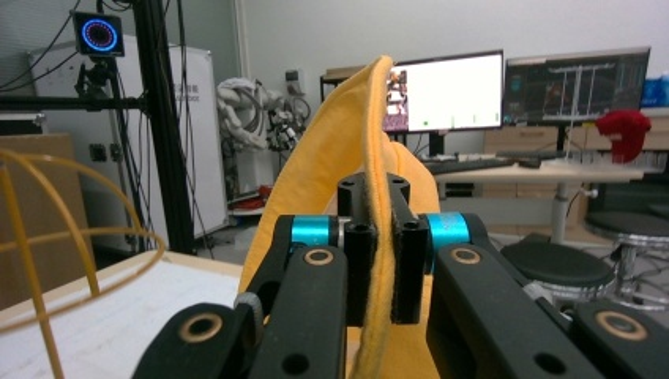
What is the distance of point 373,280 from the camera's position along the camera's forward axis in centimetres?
8.3

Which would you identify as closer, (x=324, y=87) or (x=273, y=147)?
(x=273, y=147)

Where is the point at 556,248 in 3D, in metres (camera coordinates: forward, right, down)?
(1.209, 0.786, 0.212)

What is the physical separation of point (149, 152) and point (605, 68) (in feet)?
7.26

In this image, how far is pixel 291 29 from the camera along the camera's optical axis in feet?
11.99

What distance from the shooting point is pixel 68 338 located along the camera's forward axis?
443mm

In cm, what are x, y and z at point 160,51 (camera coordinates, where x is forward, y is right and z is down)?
(135.5, -69.3, -54.7)

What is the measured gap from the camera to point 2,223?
5.059ft

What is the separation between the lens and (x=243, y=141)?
3.06m

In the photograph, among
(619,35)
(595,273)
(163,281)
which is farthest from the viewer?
(619,35)

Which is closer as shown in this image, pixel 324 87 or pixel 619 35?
pixel 619 35

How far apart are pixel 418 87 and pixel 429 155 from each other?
38.1cm

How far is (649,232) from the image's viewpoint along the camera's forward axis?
1.30m

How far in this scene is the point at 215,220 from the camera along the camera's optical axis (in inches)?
105.56

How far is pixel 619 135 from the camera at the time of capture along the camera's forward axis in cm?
132.8

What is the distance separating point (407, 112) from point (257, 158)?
1889 mm

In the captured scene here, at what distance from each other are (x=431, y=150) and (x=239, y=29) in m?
2.97
